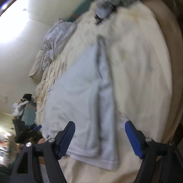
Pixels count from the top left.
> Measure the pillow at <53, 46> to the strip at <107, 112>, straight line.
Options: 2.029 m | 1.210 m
1.210 m
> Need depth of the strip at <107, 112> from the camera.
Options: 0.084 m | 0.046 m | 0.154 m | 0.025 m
0.154 m
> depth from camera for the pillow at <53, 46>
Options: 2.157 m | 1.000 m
1.000 m
